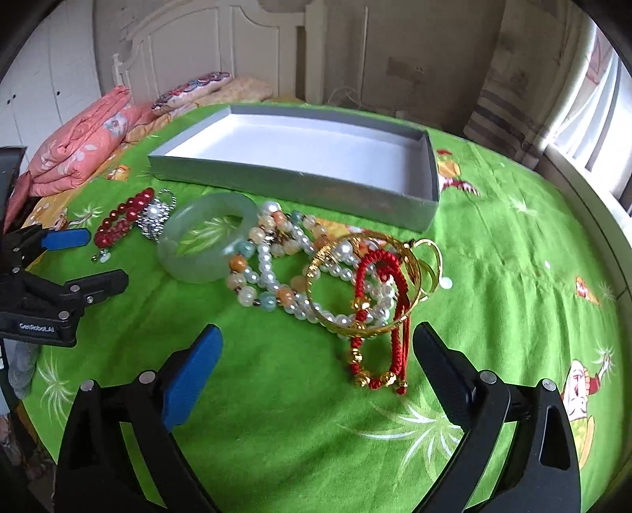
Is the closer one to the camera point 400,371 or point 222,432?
point 222,432

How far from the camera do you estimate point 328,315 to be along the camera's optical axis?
0.123 metres

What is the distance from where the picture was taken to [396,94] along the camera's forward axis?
31.81 inches

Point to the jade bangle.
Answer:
(178, 245)

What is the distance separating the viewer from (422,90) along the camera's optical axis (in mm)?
754

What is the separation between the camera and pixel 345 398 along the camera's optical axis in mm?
106

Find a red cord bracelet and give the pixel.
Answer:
(358, 355)

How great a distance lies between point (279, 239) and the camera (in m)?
0.155

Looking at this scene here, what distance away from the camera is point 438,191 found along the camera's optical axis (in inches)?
6.35

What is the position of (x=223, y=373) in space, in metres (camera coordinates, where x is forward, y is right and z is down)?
(0.110, -0.049, 0.059)

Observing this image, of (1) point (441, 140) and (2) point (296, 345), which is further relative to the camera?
(1) point (441, 140)

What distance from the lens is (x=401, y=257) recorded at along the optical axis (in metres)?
0.127

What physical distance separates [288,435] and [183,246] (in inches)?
5.80

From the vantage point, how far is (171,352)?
11.4 cm

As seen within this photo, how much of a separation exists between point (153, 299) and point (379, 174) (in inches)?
8.90

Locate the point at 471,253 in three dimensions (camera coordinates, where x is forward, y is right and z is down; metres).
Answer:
(0.166, 0.123, -0.006)

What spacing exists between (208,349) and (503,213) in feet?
0.954

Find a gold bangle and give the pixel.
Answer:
(367, 330)

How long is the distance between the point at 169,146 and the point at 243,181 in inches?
5.38

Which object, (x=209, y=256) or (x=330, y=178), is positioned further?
(x=330, y=178)
